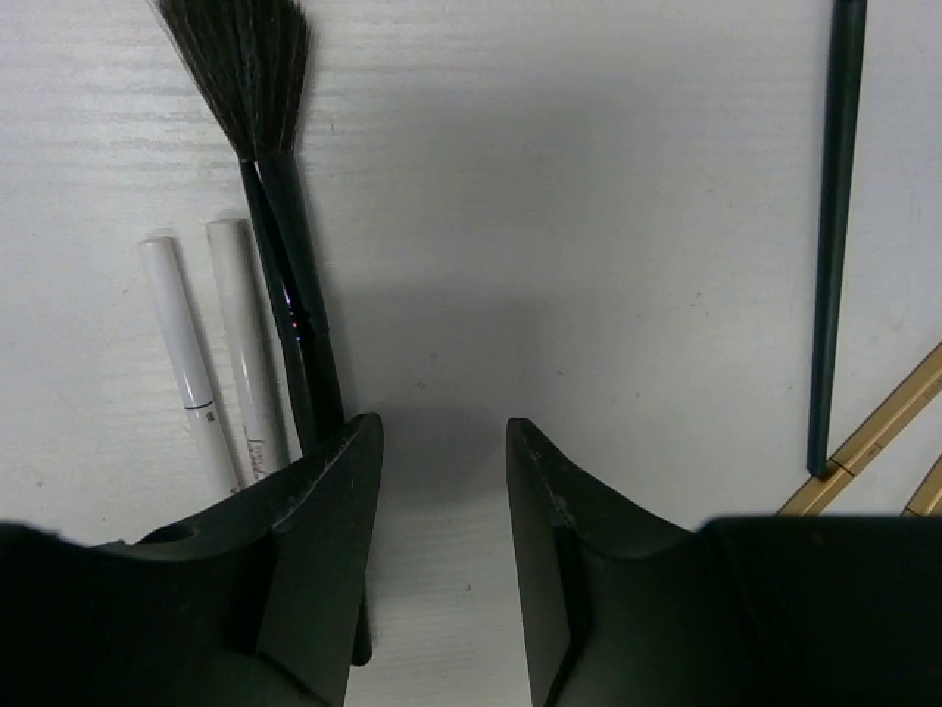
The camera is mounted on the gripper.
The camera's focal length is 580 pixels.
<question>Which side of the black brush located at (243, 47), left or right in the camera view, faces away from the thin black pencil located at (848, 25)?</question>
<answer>Left</answer>
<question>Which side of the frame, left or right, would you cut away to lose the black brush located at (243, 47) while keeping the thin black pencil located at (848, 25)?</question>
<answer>Left</answer>
